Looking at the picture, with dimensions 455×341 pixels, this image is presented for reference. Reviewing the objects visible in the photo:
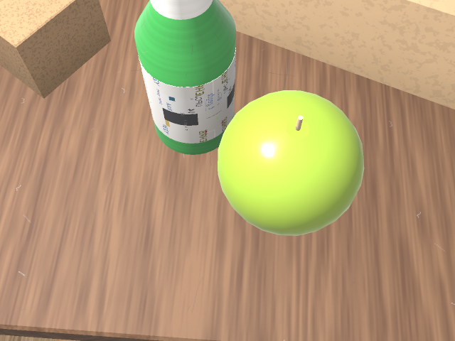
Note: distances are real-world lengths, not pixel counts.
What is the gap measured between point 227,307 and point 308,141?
106mm

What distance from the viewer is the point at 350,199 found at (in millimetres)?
272

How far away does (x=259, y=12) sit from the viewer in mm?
353

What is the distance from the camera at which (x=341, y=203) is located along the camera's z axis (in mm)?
265

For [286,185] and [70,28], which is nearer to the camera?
[286,185]

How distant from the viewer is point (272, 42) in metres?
0.37

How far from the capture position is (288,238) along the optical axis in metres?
0.31

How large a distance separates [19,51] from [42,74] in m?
0.03

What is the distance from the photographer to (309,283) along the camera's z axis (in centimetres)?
29.7

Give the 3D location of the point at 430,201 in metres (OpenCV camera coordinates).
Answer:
(0.125, 0.019, 0.320)

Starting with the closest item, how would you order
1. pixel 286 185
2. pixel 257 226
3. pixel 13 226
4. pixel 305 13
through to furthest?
pixel 286 185 → pixel 257 226 → pixel 13 226 → pixel 305 13

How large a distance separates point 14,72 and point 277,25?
0.592ft

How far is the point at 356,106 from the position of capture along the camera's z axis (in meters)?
0.35

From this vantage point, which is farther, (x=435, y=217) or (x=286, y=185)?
(x=435, y=217)

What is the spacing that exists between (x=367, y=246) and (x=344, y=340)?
56 millimetres

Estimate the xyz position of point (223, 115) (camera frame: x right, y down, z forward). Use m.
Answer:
(-0.002, -0.033, 0.308)

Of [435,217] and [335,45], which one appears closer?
[435,217]

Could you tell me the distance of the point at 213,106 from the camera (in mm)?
291

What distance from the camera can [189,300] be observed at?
29.3 cm

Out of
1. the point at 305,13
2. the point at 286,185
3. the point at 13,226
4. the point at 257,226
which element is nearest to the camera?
the point at 286,185

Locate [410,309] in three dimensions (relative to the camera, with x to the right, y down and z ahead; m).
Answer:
(0.102, 0.078, 0.291)

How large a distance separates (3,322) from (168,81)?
161 mm

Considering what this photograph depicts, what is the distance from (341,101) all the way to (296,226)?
121 mm
